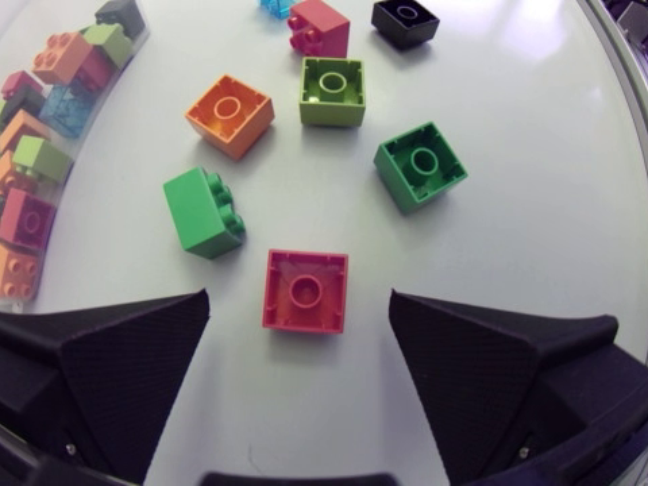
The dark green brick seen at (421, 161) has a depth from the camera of 0.14m.
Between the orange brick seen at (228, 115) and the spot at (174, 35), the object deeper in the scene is the spot at (174, 35).
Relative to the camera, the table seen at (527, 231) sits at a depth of 0.15m.
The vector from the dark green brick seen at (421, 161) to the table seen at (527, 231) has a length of 0.08m.
